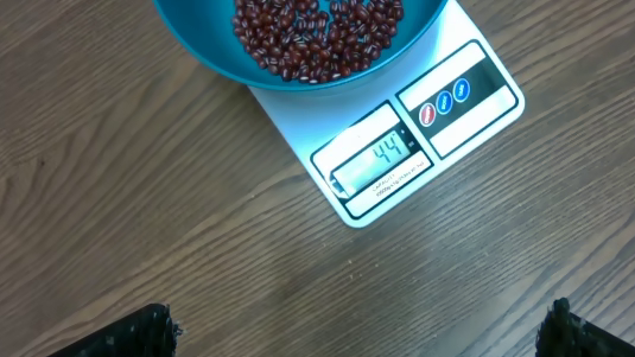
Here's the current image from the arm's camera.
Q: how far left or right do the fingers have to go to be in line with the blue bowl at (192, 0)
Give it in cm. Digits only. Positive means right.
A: -9.9
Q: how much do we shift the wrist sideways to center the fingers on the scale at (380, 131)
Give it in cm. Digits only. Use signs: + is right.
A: +1.3
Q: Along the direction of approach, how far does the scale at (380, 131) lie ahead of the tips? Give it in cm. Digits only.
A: 18.6
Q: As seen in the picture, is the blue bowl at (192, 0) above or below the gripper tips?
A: above
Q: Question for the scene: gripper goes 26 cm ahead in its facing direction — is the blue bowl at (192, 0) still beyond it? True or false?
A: false
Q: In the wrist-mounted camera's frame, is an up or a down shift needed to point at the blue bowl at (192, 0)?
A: up
